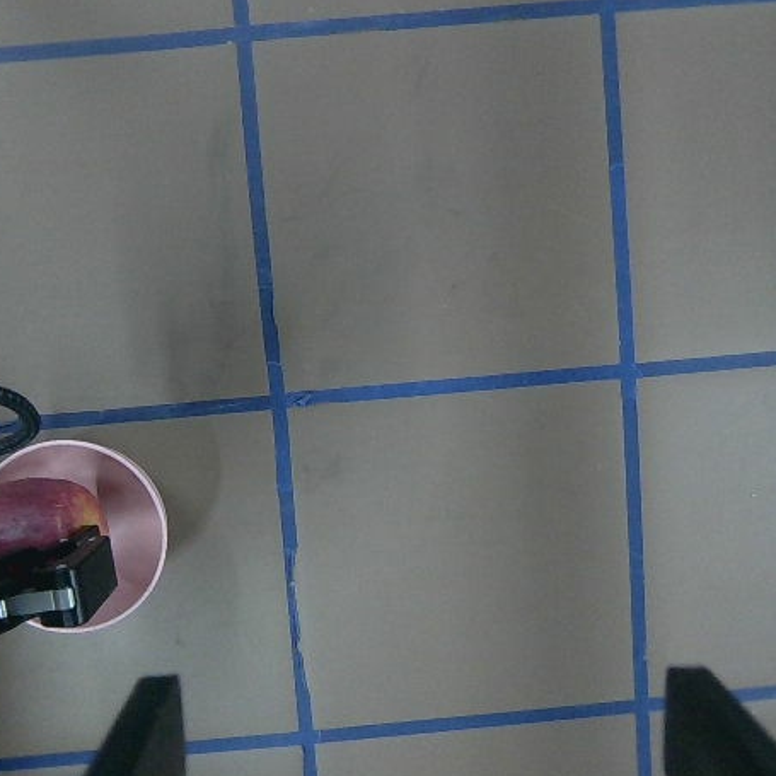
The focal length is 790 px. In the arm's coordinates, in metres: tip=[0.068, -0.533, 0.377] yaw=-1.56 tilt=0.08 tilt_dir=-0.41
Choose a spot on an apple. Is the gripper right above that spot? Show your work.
Apple: pixel (36, 512)
Going straight down, the gripper lands at: (365, 472)
Gap right in the picture ≈ -0.170 m
Gap up in the picture ≈ 0.000 m
Picture right, in the arm's axes = (cos(yaw), sin(yaw)) = (cos(-1.56), sin(-1.56)) = (0.011, -1.000)
Picture up, in the arm's axes = (-sin(yaw), cos(yaw)) = (1.000, 0.011)
Move = gap right * picture right + gap up * picture up = -0.170 * (0.011, -1.000) + 0.000 * (1.000, 0.011) = (-0.002, 0.170) m
Target = tip + move = (0.068, -0.533) + (-0.002, 0.170) = (0.066, -0.363) m
Distance to move = sqrt((-0.002)^2 + 0.170^2) = 0.170 m
Lined up (within 0.02 m)? 0.170 >= 0.02, so no
